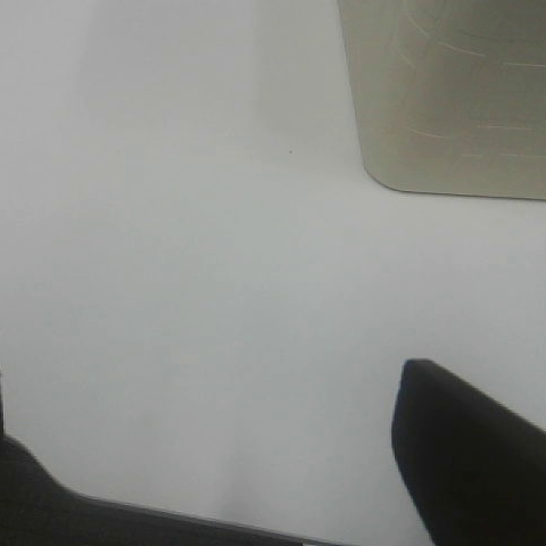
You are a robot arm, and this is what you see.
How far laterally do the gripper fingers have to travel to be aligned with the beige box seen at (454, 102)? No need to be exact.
right by 0.16m
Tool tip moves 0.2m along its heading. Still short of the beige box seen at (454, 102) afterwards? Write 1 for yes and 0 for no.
1
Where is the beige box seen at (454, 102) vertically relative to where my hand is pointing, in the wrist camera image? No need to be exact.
up by 0.03m
